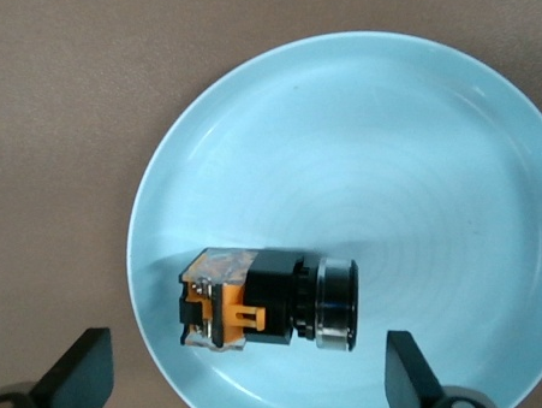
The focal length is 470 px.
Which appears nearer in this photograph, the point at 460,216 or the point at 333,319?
the point at 333,319

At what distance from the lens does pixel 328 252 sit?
0.204 meters

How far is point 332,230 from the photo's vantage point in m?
0.202

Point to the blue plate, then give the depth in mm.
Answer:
[430,163], 194 mm

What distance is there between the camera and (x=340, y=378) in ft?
0.714

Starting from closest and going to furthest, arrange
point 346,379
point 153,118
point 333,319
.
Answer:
point 333,319 < point 153,118 < point 346,379

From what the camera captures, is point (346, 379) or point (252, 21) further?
point (346, 379)

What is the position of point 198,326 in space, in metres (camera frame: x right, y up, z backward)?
(-0.027, -0.047, -0.180)

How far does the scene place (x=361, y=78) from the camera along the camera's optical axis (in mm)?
183

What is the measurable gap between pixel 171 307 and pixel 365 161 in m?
0.104

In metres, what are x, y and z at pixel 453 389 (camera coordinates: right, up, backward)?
(0.047, -0.047, -0.120)

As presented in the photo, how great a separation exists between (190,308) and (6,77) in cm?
12.3

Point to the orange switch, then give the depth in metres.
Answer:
[250,302], 0.173 metres

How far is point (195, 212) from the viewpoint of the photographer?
199mm

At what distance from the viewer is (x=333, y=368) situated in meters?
0.216

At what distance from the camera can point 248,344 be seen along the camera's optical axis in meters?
0.213

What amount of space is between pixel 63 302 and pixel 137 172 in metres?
0.071

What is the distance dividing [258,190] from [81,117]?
0.267 ft

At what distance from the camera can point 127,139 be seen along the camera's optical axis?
0.649ft
